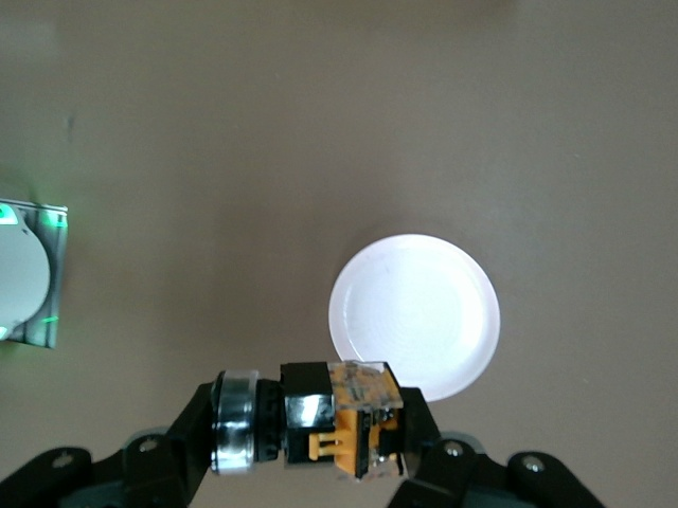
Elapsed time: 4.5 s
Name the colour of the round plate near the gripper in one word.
White

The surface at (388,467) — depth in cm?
13.6 centimeters.

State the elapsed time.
4.5 s

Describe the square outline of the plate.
The plate is round, not square

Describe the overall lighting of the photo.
Dim, with soft reflections

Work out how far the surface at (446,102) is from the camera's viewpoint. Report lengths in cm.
45.6 centimeters.

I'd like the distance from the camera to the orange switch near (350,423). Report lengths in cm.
13.2 centimeters.

